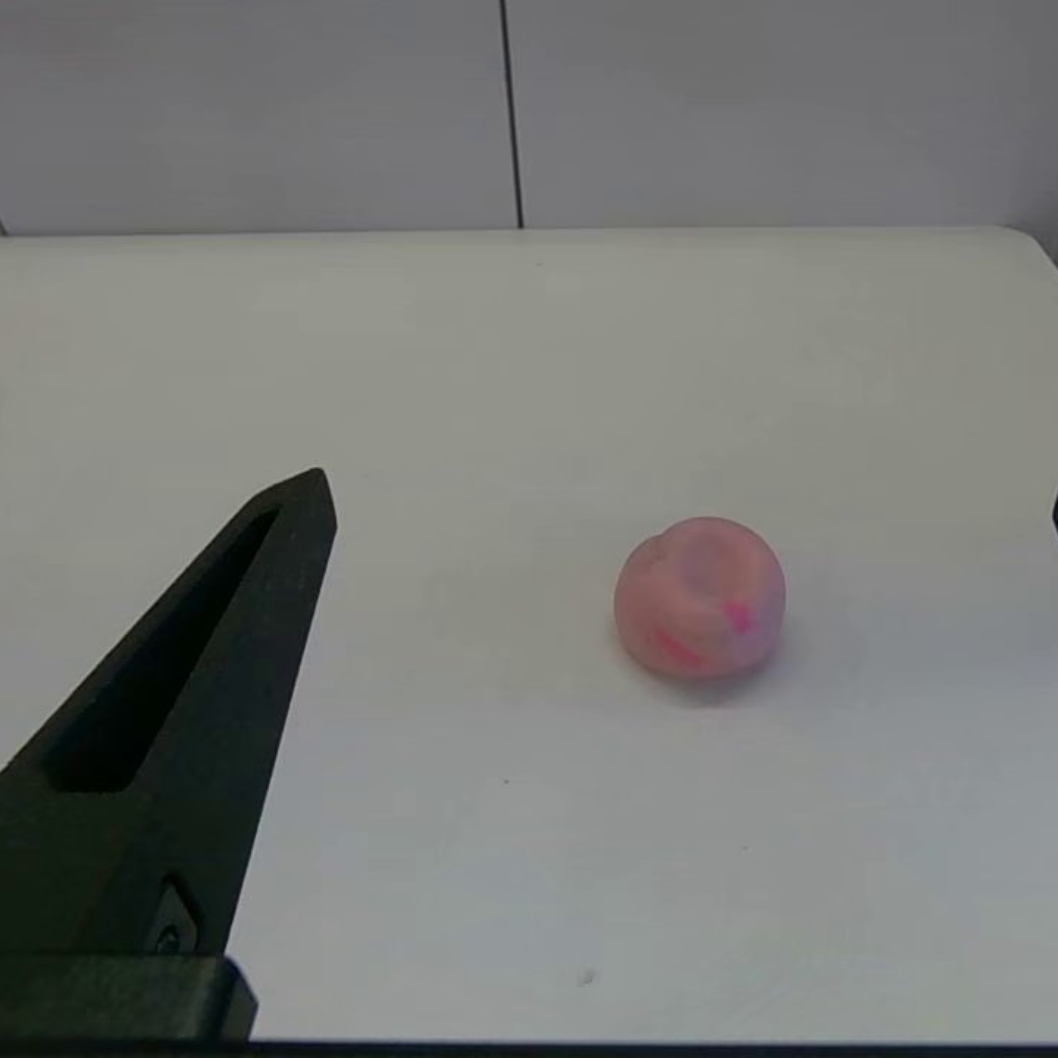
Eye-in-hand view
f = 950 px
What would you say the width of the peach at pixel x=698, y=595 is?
From the image, the width of the peach at pixel x=698, y=595 is estimated at 63 mm.
